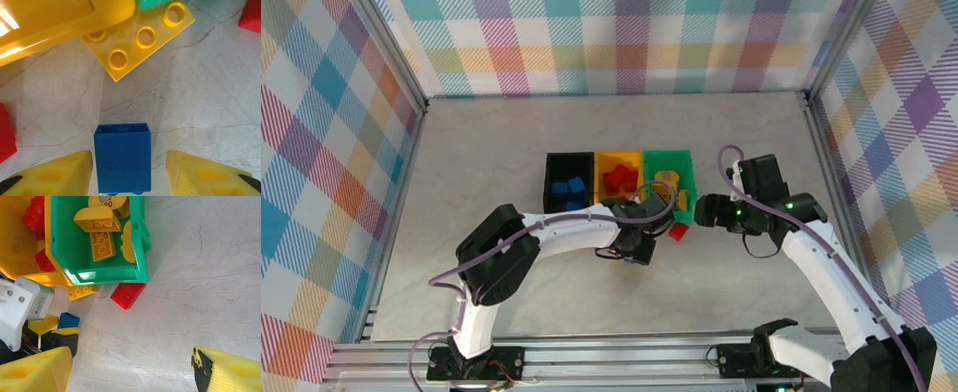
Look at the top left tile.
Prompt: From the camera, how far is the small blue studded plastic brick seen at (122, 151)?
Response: 89 millimetres.

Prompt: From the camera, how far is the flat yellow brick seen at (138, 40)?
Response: 70 millimetres.

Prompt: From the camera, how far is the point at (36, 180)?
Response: 62 millimetres.

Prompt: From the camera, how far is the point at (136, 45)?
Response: 74 millimetres.

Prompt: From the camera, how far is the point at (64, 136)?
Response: 103 millimetres.

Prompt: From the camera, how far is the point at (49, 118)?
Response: 100 millimetres.

